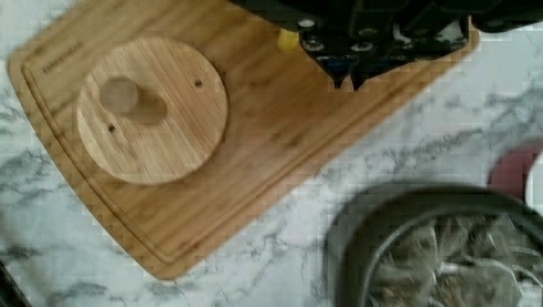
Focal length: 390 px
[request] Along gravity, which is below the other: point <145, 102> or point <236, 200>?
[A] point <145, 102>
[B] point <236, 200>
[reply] [B]
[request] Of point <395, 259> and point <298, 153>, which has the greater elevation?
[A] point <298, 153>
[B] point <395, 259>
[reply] [B]
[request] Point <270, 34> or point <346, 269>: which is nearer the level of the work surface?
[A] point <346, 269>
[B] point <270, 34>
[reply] [B]
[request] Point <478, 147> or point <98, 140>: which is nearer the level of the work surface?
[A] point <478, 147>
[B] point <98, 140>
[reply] [A]
